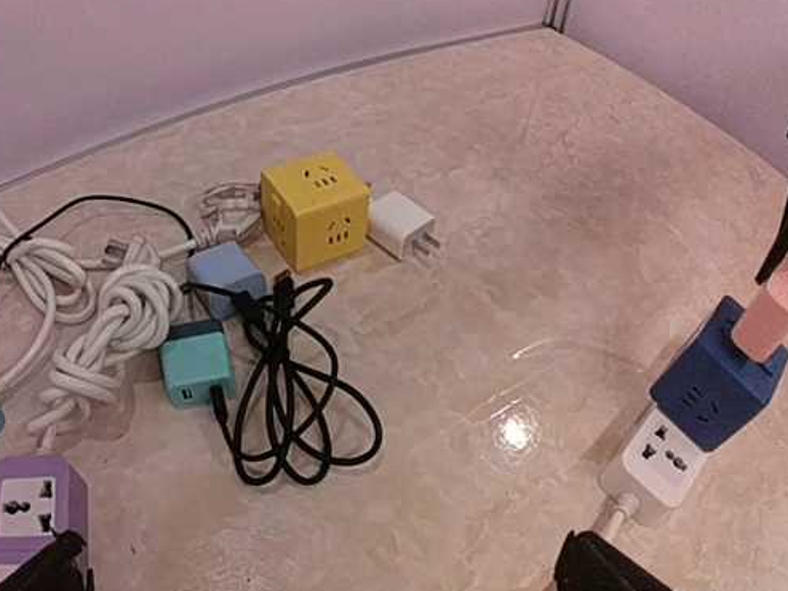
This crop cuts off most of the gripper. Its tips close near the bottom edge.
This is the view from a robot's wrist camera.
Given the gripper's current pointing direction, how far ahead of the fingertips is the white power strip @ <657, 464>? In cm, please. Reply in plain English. Approx. 14.3 centimeters.
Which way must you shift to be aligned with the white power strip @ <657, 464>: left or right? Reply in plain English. I'm going with right.
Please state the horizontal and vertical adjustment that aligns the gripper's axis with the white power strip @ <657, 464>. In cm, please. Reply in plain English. The gripper should go 20.0 centimeters to the right and 12.3 centimeters down.
